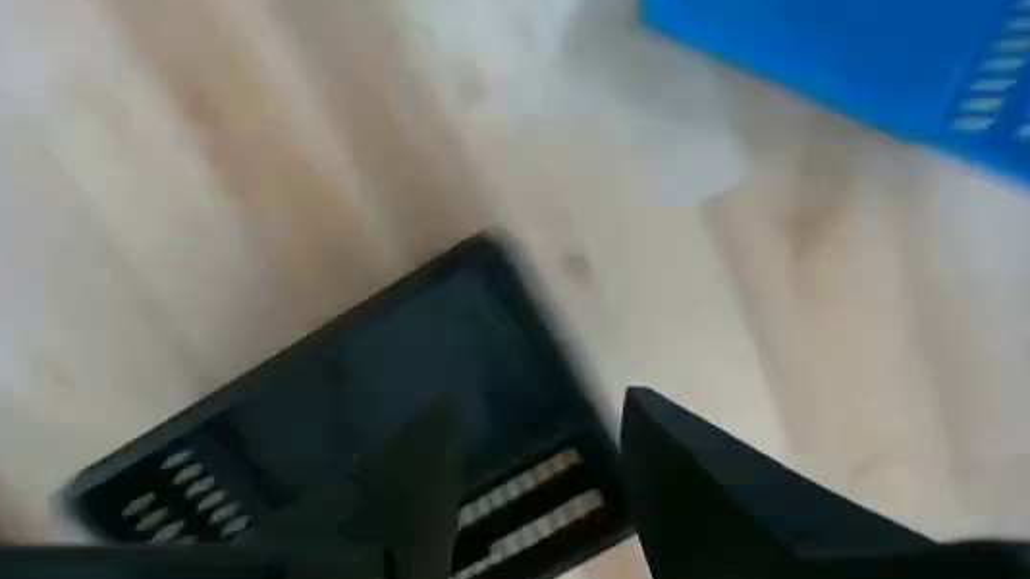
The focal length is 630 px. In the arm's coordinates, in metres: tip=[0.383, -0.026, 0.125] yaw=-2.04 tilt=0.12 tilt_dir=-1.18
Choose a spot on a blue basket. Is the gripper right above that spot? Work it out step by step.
Blue basket: at (942, 45)
Going straight down, the gripper lands at: (479, 268)
Gap right in the picture ≈ 0.170 m
Gap up in the picture ≈ 0.081 m
Picture right, in the arm's axes = (cos(yaw), sin(yaw)) = (cos(-2.04), sin(-2.04)) = (-0.452, -0.892)
Picture up, in the arm's axes = (-sin(yaw), cos(yaw)) = (0.892, -0.452)
Move = gap right × picture right + gap up × picture up = 0.170 × (-0.452, -0.892) + 0.081 × (0.892, -0.452) = (-0.005, -0.188) m
Goal = tip + move = (0.383, -0.026) + (-0.005, -0.188) = (0.378, -0.214) m
Distance to move = √((-0.005)² + (-0.188)²) = 0.188 m
Lined up (within 0.02 m)? 0.188 ≥ 0.02, so no
